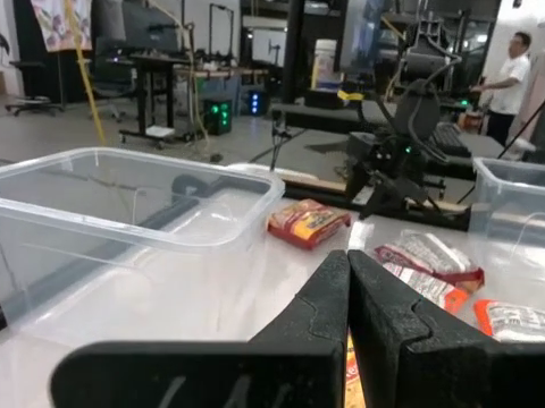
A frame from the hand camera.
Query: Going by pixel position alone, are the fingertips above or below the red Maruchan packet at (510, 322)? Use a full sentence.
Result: In the picture, the fingertips are above the red Maruchan packet at (510, 322).
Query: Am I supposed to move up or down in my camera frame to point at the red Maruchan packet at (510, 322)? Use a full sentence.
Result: Seen from the hand camera, aiming at the red Maruchan packet at (510, 322) calls for a shift down.
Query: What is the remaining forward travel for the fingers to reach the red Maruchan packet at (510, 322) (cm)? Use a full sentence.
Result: The approach depth from the fingertips to the red Maruchan packet at (510, 322) is about 24 cm.
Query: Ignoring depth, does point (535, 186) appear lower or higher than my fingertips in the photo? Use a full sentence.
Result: In the photo, point (535, 186) appears higher than the fingertips.
